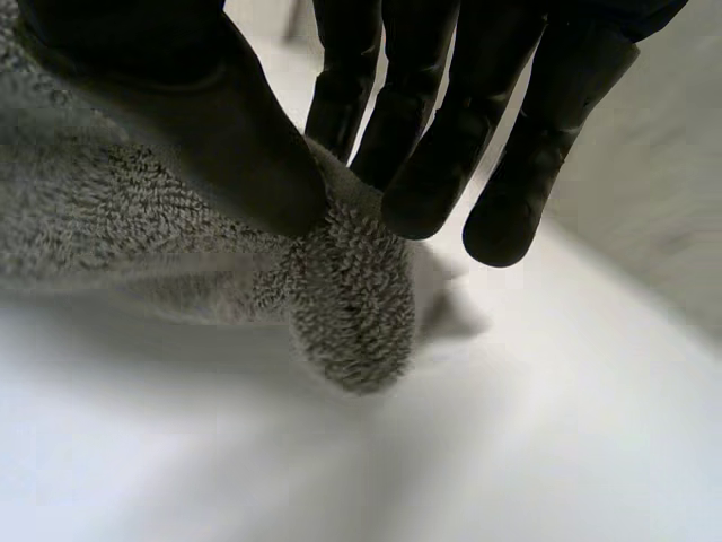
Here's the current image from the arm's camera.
the surface at (697, 321) distance from lens - 52.7 cm
the surface at (718, 349) camera range - 51.4 cm
depth of the surface at (686, 102) - 49.3 cm
